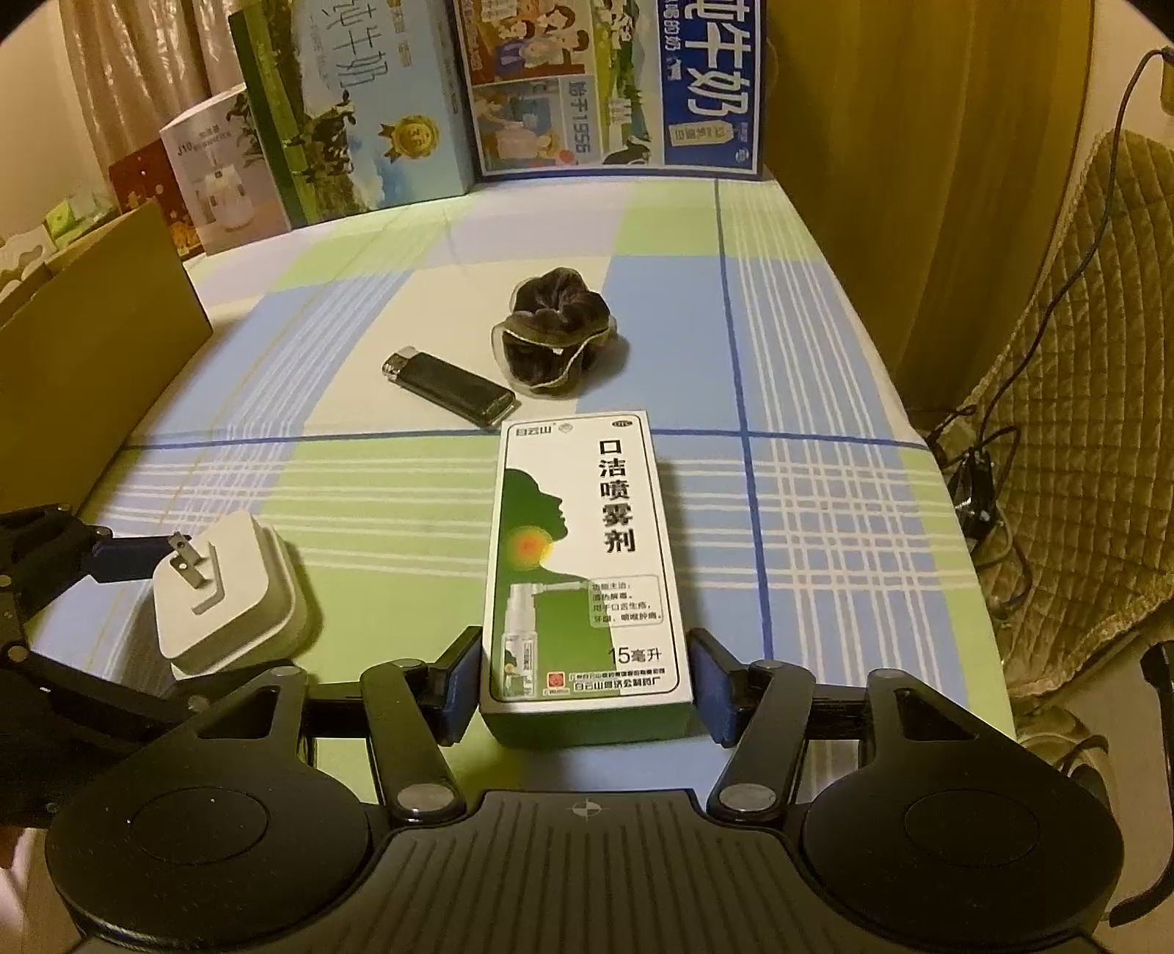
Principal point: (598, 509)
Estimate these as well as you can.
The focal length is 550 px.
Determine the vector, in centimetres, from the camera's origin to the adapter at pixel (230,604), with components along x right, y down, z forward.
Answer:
[-12.6, 3.4, 16.3]
